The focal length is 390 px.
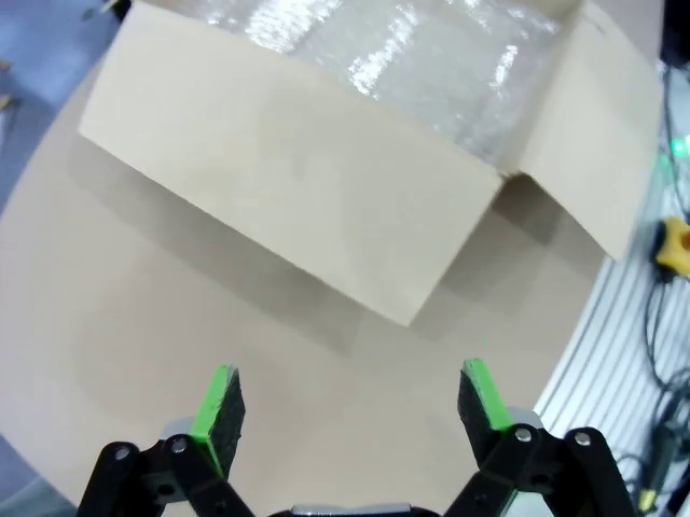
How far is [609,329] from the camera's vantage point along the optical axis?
0.498 meters

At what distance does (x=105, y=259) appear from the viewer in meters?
0.326

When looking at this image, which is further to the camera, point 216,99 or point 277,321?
point 277,321

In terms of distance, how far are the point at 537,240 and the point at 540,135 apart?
132 mm

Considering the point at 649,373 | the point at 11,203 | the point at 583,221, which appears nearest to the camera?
the point at 583,221

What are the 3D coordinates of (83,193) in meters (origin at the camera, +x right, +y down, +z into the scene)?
(-0.263, -0.072, 0.329)

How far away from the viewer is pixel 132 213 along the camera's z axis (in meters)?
0.331

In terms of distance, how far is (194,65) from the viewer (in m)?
0.259

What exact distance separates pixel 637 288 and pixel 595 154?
1.289 ft

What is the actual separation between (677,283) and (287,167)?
0.693 metres

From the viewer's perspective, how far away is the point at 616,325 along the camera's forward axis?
499 mm

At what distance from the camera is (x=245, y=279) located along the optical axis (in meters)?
0.332

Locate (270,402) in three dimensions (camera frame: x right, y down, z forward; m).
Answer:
(-0.065, 0.120, 0.323)

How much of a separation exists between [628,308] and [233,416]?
2.033ft

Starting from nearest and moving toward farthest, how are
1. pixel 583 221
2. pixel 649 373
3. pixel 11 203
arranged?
pixel 583 221 → pixel 11 203 → pixel 649 373

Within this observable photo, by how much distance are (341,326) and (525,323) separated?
175 millimetres

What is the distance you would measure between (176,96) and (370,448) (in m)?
0.339

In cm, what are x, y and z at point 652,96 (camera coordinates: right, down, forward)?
(31.7, -17.3, 28.4)

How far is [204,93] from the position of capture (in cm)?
26.3

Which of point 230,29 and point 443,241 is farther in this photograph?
point 230,29

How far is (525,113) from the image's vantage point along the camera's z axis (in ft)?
0.939

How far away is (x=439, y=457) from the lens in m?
0.326
